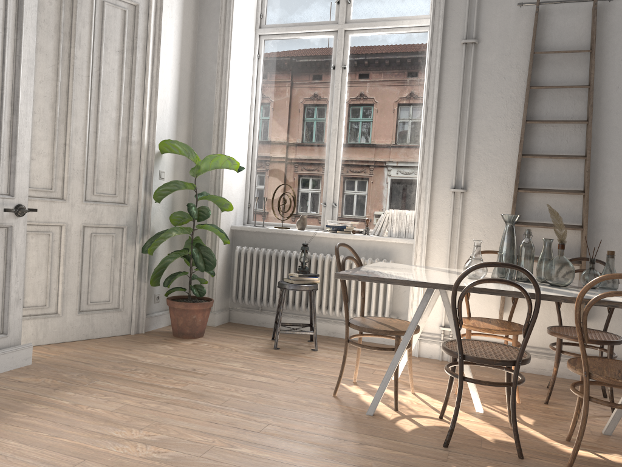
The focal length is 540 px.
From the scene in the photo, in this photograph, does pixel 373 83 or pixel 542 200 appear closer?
pixel 542 200

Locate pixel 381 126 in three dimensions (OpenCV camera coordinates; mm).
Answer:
(649, -1035, 4985)

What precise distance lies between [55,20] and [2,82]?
920 millimetres

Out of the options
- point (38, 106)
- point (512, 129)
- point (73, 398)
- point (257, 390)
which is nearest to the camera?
point (73, 398)

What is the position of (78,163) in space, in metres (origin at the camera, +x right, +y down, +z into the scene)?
(-1.75, -0.56, 4.04)

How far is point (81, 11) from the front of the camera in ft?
13.0

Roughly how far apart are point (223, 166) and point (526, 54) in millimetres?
2525

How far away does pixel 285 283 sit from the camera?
4.34 metres

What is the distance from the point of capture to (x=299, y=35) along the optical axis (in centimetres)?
522

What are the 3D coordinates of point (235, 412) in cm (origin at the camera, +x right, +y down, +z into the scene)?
(-40, 93, 287)

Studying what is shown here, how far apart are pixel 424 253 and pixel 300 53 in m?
2.36

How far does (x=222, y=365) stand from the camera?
3.74m

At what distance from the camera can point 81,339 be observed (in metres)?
4.16

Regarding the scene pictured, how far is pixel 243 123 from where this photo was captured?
526 cm

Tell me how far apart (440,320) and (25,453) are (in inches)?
121

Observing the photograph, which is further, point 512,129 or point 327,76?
point 327,76

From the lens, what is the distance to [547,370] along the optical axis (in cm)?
405

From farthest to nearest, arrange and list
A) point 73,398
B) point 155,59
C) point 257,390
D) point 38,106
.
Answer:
1. point 155,59
2. point 38,106
3. point 257,390
4. point 73,398

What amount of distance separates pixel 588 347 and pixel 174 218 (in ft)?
11.0

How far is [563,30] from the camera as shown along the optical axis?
13.1 ft

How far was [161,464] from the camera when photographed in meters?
2.24

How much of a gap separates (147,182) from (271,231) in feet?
3.95

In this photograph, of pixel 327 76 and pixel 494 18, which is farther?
pixel 327 76
